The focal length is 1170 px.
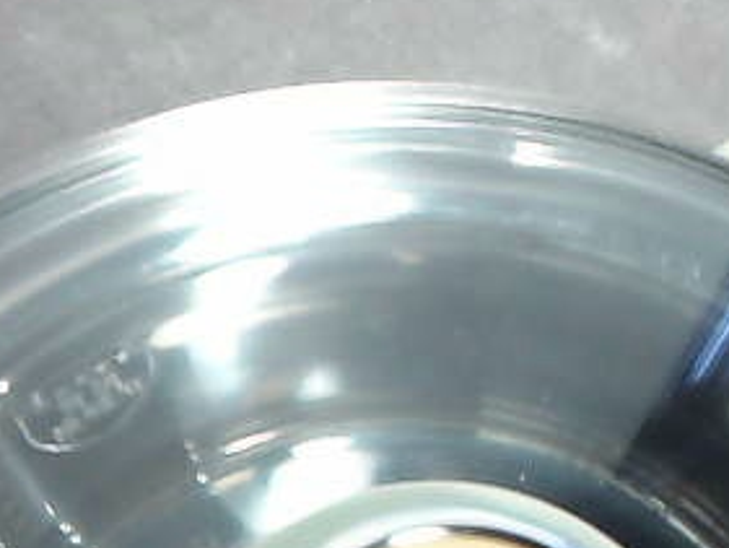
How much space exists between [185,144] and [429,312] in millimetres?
53

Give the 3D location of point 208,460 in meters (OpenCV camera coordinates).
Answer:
(-0.030, 0.036, 0.224)

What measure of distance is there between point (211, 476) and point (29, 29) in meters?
0.242

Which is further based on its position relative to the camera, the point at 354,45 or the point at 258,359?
the point at 354,45

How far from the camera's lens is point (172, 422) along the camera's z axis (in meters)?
0.221

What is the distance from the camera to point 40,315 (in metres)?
0.210

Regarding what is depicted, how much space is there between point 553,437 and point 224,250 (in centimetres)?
7.2

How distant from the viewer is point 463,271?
0.718 ft

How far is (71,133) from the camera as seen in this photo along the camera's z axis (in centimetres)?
39.5

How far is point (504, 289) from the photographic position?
21.9cm

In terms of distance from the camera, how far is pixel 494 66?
411 mm

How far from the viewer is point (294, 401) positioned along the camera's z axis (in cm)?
22.5

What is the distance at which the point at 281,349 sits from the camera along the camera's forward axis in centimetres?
22.2

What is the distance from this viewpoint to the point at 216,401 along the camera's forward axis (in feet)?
0.728

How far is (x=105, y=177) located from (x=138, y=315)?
0.025 m

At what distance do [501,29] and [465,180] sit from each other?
21.6 cm

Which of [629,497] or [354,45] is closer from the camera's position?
[629,497]

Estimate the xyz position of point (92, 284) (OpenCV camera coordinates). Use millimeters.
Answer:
(-48, 2, 213)

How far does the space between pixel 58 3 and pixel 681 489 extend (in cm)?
29.4

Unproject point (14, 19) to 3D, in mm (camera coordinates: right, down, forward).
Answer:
(-117, -85, 421)
